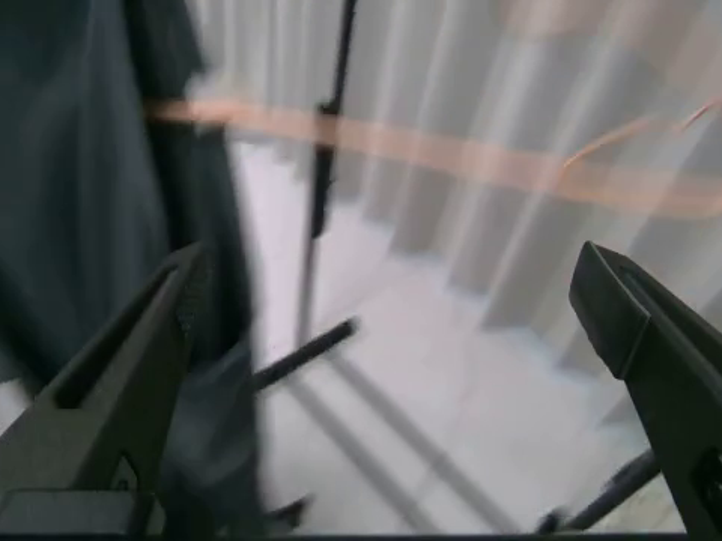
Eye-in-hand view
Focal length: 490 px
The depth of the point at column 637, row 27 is 37.0 in.
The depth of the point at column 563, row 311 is 53.0 in.
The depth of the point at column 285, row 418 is 47.3 in.
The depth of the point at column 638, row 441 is 50.6 in.
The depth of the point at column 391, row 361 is 54.1 in.
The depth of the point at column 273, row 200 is 71.2 in.
